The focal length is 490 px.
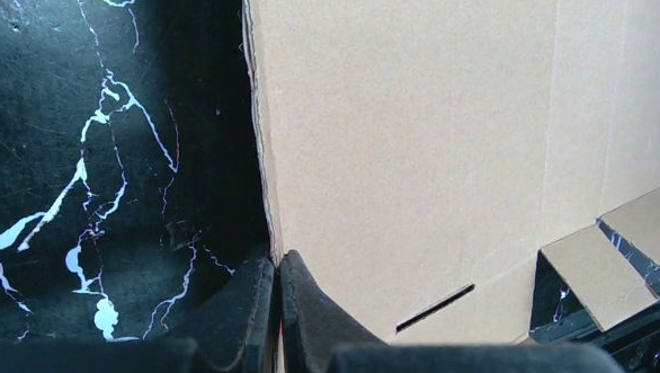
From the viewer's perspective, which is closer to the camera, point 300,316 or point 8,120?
point 300,316

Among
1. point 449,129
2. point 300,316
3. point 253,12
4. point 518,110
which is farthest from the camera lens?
point 518,110

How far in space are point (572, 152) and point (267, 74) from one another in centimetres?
21.3

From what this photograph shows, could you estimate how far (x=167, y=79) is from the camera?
16.5cm

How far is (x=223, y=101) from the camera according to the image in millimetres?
179

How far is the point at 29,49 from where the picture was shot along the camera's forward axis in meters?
0.140

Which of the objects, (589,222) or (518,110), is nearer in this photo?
(518,110)

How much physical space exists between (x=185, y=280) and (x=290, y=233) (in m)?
0.046

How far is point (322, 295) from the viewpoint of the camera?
0.103m

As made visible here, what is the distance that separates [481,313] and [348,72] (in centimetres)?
18.1

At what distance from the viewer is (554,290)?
1.125 feet

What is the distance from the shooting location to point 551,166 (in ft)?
0.983

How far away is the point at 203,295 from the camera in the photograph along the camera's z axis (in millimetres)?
195

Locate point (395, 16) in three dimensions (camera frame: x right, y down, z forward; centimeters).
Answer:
(2.7, -7.1, 20.8)

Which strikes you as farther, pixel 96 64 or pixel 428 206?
pixel 428 206

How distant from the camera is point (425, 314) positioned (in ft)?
0.895

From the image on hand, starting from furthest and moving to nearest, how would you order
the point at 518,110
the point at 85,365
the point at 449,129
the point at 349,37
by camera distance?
the point at 518,110
the point at 449,129
the point at 349,37
the point at 85,365

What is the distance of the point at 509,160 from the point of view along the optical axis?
27.6 cm

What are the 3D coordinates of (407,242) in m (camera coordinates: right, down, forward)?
(0.038, 0.028, 0.248)

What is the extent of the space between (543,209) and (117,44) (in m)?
0.258

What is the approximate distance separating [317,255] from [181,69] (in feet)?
0.318

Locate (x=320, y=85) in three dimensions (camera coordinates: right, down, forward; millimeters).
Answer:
(-4, -40, 194)
